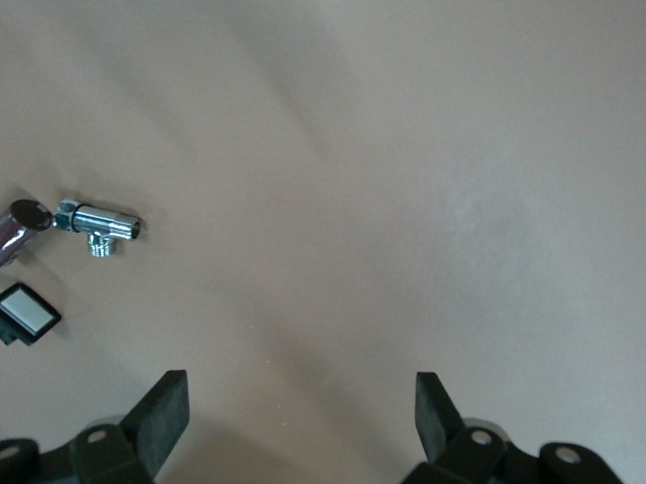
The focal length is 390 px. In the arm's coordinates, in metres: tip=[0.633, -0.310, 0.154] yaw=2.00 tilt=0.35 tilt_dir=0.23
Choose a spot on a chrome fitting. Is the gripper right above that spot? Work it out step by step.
Chrome fitting: pixel (99, 221)
Going straight down, the gripper lands at: (327, 239)
Offset right in the picture ≈ -0.174 m
Offset up in the picture ≈ 0.020 m
Picture right, in the arm's axes = (cos(yaw), sin(yaw)) = (cos(2.00), sin(2.00)) = (-0.416, 0.909)
Picture up, in the arm's axes = (-sin(yaw), cos(yaw)) = (-0.909, -0.416)
Move = offset right × picture right + offset up × picture up = -0.174 × (-0.416, 0.909) + 0.020 × (-0.909, -0.416) = (0.054, -0.166) m
New position = tip + move = (0.633, -0.310) + (0.054, -0.166) = (0.687, -0.476) m
Distance to move = √(0.054² + (-0.166)²) = 0.175 m
Lined up (within 0.02 m)? 0.175 ≥ 0.02, so no
